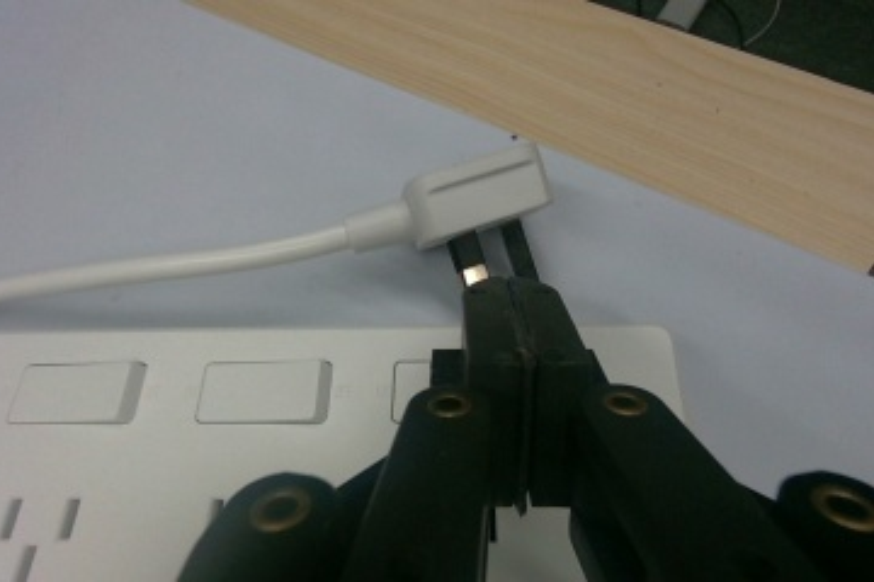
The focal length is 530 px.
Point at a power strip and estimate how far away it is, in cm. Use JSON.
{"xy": [105, 444], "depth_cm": 11.5}
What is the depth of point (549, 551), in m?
0.086
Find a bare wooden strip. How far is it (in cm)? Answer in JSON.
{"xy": [838, 168], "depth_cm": 19.1}
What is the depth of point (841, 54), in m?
1.053
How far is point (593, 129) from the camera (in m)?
0.205
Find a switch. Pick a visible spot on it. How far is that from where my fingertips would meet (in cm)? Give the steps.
Where the fingertips would meet: at (502, 321), depth ≈ 11.2 cm
Switch: at (256, 394), depth ≈ 11.8 cm
Forward = object depth - fingertip depth = 11.8 - 11.2 = 0.6 cm
Right of the fingertips ≈ -5.5 cm
Down from the fingertips ≈ 1.7 cm
Total distance = √(forward² + right² + down²) = √(0.6² + (-5.5)² + 1.7²) = 5.8 cm
